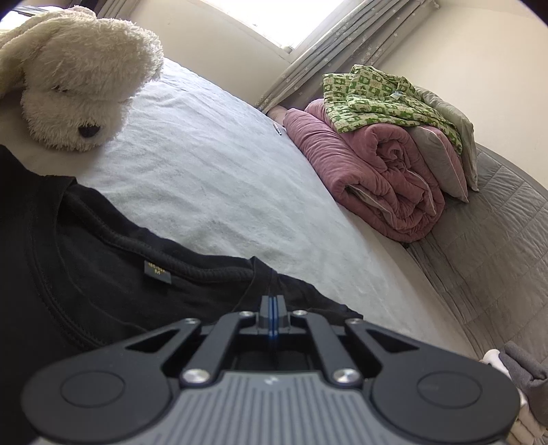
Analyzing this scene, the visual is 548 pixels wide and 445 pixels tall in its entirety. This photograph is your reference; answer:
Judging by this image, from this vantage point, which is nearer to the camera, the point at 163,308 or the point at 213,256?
the point at 163,308

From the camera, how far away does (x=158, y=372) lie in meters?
0.057

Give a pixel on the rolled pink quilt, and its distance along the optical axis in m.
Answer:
(380, 170), 0.674 m

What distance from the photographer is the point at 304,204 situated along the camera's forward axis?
1.426 feet

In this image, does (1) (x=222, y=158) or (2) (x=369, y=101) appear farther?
(2) (x=369, y=101)

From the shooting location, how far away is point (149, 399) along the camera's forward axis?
0.152ft

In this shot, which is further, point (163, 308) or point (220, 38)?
point (220, 38)

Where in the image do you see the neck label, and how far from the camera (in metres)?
(157, 272), 0.135 metres

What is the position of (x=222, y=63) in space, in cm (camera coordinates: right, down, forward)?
(-37.7, -141.2, 164.4)

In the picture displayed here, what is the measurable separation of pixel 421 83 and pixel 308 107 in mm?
1120

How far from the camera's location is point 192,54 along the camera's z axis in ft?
5.076

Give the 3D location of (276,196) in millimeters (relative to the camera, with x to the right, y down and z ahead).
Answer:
(9, -65, 368)

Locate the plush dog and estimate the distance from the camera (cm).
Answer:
[79,78], 11.7 cm

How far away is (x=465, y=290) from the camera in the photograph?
65.6 centimetres

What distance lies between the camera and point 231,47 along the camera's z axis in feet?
5.181

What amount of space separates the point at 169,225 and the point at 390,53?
255.7cm

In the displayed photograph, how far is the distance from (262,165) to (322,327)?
0.400 m

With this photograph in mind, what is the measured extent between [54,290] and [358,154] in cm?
73.0

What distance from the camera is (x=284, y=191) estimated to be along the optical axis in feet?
1.336

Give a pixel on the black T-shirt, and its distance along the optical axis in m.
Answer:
(103,274), 0.111 m

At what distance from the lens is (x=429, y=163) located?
2.233 ft

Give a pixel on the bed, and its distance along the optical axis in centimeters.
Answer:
(212, 170), 29.3 centimeters
